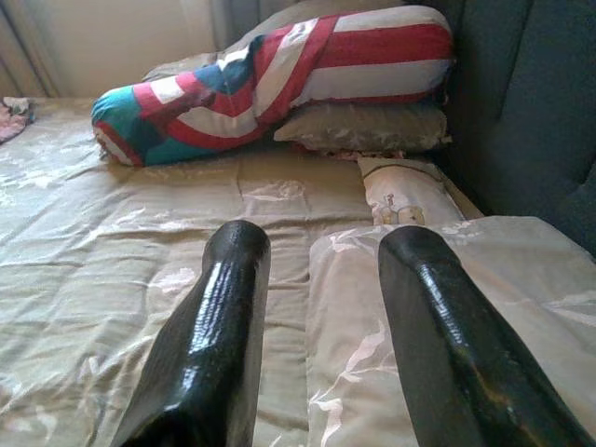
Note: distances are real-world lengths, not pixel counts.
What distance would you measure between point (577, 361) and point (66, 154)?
1.153 meters

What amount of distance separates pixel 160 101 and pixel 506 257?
790 millimetres

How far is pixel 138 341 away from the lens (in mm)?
520

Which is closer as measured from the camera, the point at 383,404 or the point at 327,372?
the point at 383,404

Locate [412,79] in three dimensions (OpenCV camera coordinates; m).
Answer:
(0.246, -0.324, 0.831)

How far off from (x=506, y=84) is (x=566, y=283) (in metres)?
0.419

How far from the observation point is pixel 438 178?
868 mm

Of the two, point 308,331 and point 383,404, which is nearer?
point 383,404

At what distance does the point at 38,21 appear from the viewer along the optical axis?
4.152 feet

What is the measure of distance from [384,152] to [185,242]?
532 mm

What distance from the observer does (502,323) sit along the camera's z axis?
6.7 centimetres

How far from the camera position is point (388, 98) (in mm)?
865

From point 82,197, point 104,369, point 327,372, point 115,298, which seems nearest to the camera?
point 327,372

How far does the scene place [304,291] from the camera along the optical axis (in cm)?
59.2

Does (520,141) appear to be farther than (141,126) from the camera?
No

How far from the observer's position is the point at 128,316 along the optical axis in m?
0.563

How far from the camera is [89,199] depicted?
0.820 m

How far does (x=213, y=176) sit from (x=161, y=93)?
0.232 metres

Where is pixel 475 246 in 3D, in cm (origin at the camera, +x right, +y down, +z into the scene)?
(23.8, 3.1, 51.0)

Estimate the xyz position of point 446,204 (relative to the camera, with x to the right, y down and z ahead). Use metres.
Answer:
(0.294, -0.040, 0.759)

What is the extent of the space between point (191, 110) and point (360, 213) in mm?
469

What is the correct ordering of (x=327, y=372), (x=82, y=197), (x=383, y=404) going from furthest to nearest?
(x=82, y=197) → (x=327, y=372) → (x=383, y=404)

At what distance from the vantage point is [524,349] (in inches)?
2.52
